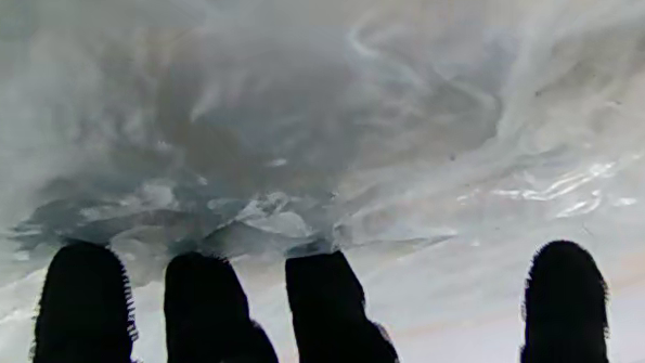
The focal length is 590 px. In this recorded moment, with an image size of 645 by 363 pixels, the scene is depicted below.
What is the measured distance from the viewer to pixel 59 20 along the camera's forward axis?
8.0 centimetres

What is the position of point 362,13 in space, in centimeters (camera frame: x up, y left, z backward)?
(2.5, -0.6, -8.6)

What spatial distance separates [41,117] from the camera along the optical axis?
0.324ft

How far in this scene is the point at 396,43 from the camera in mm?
93

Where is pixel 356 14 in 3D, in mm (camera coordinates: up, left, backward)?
(25, -5, -86)

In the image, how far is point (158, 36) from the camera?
0.279ft

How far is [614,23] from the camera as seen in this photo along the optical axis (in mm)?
96

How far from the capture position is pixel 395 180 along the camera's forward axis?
5.50 inches

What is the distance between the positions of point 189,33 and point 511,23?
0.050 m

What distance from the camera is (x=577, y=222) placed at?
19.3 centimetres

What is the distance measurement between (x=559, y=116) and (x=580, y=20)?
3.3 centimetres

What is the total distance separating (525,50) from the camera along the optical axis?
10.0cm

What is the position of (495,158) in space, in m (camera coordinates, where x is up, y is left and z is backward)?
(0.006, -0.042, -0.138)

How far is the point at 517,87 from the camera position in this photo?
11.0 cm
